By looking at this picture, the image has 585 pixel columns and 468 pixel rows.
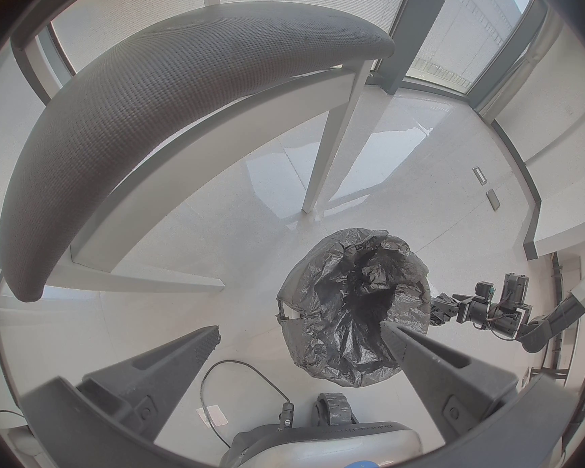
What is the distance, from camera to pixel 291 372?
15.04 inches

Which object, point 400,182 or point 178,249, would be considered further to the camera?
point 400,182

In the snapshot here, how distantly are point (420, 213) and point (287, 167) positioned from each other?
50.7 centimetres

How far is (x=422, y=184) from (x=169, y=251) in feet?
3.09

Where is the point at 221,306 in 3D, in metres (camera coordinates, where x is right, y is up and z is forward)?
(-0.188, -0.190, 0.420)

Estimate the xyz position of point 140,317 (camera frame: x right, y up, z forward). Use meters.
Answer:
(-0.453, -0.243, 0.381)

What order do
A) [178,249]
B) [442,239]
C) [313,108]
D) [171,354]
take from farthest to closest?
[442,239]
[178,249]
[313,108]
[171,354]

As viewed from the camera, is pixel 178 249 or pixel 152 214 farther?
pixel 178 249

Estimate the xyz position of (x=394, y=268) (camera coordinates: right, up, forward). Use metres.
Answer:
(0.168, -0.056, 0.258)

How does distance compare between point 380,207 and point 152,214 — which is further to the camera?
point 380,207

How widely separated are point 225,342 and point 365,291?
0.37 meters

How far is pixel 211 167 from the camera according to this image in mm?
124

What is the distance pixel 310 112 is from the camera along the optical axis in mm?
154

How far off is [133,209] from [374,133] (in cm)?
84.5

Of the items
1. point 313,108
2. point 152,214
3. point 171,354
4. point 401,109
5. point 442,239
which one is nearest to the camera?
point 171,354

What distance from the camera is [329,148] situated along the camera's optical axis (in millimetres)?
271

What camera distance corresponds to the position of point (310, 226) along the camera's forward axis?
506mm

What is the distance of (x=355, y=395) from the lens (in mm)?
368

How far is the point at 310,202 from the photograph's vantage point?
451 millimetres

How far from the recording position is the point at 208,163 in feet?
0.39

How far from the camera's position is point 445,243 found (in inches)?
21.00

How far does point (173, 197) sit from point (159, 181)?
2.0cm

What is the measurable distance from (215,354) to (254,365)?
0.11 m
